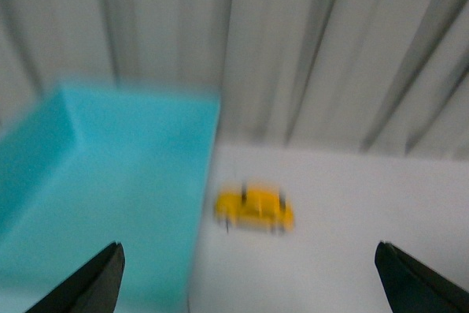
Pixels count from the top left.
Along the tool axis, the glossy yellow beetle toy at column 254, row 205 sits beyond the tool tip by 24.8 cm.
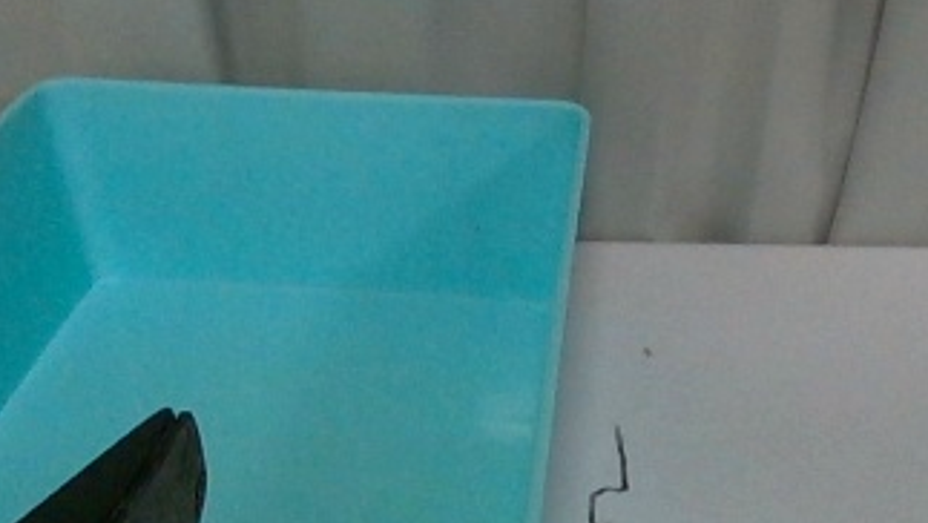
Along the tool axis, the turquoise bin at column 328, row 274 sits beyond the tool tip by 35.7 cm.
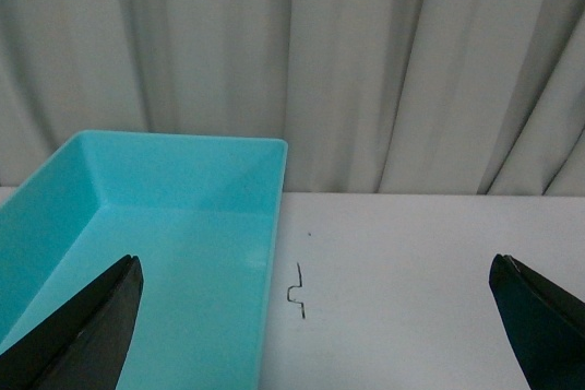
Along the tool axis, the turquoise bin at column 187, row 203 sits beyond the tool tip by 35.7 cm.
